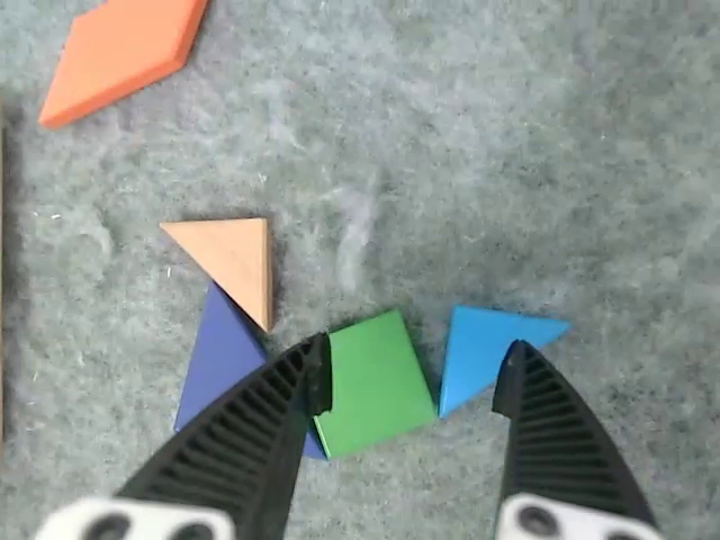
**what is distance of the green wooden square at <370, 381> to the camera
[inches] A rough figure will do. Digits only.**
6

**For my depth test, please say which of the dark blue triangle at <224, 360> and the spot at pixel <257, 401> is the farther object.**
dark blue triangle at <224, 360>

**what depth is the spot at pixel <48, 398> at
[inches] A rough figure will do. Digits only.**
7

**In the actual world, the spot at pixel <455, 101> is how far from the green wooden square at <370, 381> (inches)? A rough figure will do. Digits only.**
4

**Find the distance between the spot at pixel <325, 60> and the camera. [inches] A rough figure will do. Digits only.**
7

